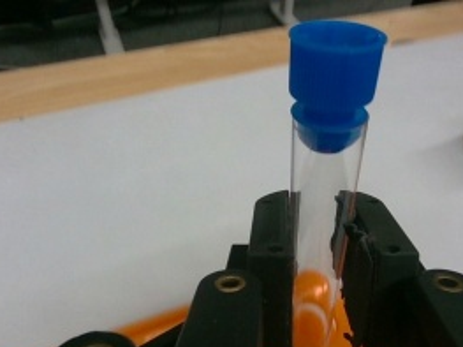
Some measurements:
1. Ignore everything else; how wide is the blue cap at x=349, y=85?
~1.3 cm
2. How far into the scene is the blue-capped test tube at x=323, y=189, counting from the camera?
~7.0 cm
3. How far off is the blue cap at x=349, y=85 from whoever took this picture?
~5.7 cm
